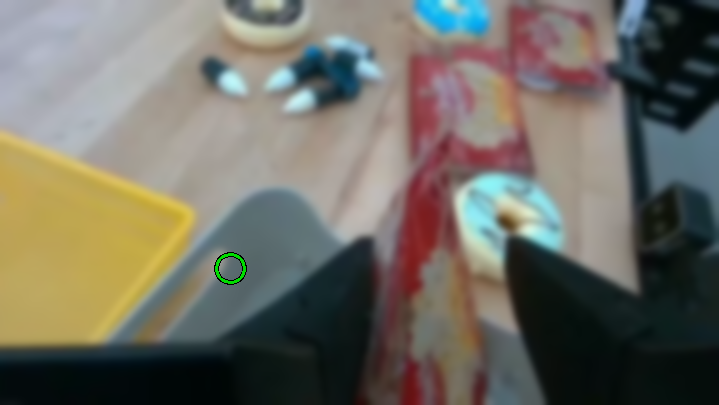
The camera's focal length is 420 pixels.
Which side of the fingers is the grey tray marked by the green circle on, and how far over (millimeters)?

left by 103

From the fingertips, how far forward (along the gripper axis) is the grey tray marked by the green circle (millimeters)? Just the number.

99

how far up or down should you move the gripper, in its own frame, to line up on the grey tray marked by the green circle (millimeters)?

down by 69

